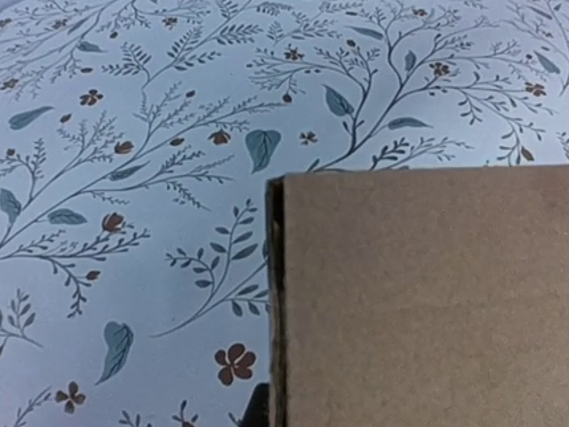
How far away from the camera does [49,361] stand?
0.167 metres

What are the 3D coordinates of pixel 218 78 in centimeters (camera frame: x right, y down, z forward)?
(-4.4, -8.8, 28.6)

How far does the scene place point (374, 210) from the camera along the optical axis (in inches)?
3.09

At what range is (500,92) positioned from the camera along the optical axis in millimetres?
284

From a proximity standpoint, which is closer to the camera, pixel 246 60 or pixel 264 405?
pixel 264 405

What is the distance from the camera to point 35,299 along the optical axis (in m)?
0.184

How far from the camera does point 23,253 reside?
0.198m

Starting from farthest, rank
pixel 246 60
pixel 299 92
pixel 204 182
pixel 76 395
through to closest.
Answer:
pixel 246 60, pixel 299 92, pixel 204 182, pixel 76 395

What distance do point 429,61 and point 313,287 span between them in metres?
0.284

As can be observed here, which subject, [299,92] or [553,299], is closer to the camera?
[553,299]

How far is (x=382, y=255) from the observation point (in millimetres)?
72

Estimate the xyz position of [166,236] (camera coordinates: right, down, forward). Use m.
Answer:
(-0.056, 0.011, 0.208)

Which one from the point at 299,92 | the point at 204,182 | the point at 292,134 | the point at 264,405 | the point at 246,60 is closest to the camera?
the point at 264,405

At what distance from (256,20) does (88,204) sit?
20.6cm

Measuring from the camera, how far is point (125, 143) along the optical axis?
0.246 m

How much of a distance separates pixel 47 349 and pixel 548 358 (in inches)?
7.20

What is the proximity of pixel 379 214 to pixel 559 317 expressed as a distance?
1.40 inches

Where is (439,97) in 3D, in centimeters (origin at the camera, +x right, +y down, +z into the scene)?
(10.2, -7.5, 27.8)

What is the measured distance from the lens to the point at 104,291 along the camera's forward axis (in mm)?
189

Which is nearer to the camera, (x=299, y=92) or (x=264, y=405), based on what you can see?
(x=264, y=405)

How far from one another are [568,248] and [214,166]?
191 mm

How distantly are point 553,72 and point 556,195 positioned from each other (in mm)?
300

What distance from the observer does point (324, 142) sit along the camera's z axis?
0.818ft
